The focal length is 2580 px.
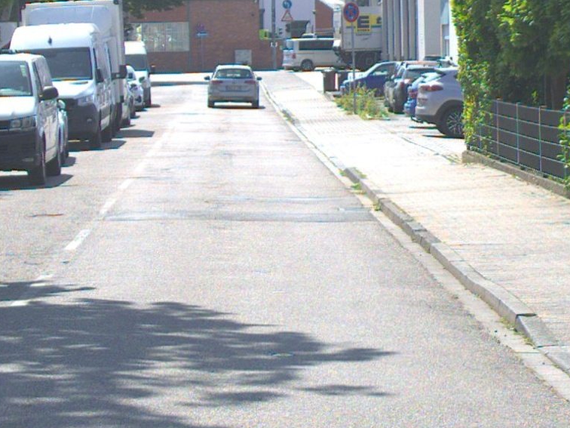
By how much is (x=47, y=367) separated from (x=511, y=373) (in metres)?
2.58

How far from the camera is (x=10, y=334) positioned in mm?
16324

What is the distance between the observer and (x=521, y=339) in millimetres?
16586

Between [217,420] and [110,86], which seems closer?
[217,420]

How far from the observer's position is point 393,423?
1211cm

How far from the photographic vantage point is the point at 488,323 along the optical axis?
17409 mm

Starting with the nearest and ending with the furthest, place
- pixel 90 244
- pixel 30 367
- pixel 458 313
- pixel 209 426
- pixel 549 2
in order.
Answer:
1. pixel 209 426
2. pixel 30 367
3. pixel 458 313
4. pixel 90 244
5. pixel 549 2

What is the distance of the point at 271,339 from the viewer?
16.1 meters

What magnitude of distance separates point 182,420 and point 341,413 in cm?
80

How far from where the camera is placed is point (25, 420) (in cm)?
1231

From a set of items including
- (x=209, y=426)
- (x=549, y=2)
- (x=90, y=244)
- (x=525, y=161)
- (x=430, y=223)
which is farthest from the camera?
(x=525, y=161)

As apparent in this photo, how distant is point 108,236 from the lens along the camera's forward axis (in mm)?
25796

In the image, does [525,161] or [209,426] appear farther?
[525,161]

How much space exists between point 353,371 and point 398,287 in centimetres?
588

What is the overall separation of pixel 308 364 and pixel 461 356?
1022mm

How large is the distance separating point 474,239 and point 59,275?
5025 millimetres

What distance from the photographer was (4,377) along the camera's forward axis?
46.0 feet

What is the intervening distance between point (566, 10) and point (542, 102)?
10.9ft

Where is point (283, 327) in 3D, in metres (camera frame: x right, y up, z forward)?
(0.00, -0.73, 16.84)

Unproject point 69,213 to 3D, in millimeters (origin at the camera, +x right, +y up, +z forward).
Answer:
(-2535, 12, 30481)

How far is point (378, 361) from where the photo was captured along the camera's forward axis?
586 inches

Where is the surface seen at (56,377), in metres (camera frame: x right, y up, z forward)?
(-1.23, -0.87, 13.97)
